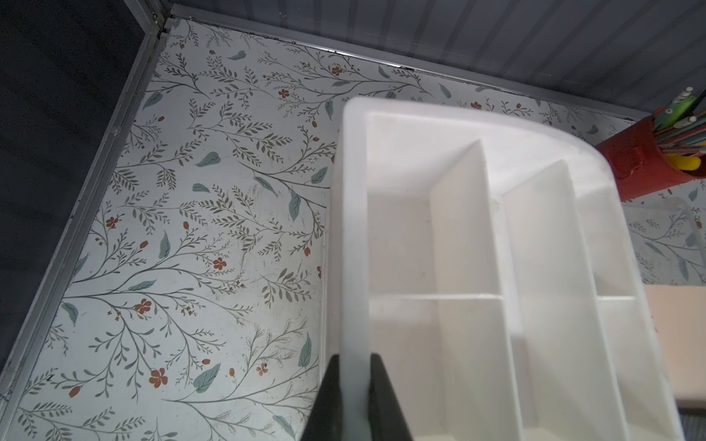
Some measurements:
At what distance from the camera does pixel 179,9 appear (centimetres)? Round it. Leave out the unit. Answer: 43
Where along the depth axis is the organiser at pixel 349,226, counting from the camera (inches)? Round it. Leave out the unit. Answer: 4
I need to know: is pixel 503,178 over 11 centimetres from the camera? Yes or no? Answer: yes
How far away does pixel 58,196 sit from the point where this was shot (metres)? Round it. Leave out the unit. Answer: 0.34
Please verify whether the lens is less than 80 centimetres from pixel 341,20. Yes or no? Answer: yes
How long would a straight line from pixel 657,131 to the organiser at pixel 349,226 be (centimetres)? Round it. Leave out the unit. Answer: 46
